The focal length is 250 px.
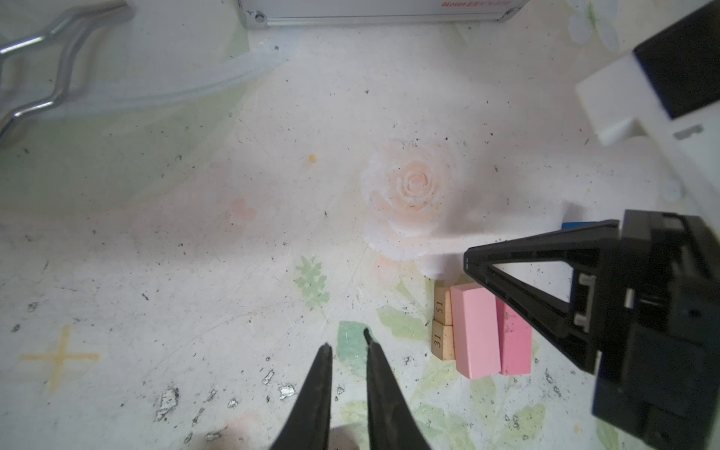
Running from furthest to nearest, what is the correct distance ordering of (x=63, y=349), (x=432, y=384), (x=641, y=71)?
(x=432, y=384) > (x=63, y=349) > (x=641, y=71)

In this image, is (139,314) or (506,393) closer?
(139,314)

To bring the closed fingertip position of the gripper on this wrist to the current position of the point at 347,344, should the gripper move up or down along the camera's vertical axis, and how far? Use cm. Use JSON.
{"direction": "down", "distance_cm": 3.7}

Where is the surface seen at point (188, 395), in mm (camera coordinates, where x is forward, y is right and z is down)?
(155, -99, 102)

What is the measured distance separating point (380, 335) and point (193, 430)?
13.0cm

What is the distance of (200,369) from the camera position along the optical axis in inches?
6.18

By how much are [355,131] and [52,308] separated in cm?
20.8

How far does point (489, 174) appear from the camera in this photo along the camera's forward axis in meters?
0.23

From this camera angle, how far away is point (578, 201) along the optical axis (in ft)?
0.88

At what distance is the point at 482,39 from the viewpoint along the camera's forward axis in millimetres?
242

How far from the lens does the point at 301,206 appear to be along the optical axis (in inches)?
7.14

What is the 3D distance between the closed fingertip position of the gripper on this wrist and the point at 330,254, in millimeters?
96

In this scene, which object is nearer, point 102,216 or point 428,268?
point 102,216

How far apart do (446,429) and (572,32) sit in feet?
1.31

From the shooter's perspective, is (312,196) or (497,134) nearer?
(312,196)

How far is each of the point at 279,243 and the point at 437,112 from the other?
16.8cm

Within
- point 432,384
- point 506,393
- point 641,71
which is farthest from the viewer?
point 506,393

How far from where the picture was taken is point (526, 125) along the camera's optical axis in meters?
0.25

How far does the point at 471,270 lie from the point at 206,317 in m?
0.18

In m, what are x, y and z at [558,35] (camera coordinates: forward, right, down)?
(0.274, 0.226, -0.184)

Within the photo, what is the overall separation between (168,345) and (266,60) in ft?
0.61

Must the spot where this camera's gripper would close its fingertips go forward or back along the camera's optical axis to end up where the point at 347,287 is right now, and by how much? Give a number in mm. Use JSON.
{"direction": "forward", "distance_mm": 94}

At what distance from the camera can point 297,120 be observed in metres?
0.18

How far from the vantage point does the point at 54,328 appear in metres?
0.14

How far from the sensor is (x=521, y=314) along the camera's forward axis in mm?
154

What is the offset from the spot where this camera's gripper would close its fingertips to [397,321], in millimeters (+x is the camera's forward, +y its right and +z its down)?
(104, 37, 26)

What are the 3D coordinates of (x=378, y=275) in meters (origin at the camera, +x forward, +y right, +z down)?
(0.195, 0.021, 0.042)
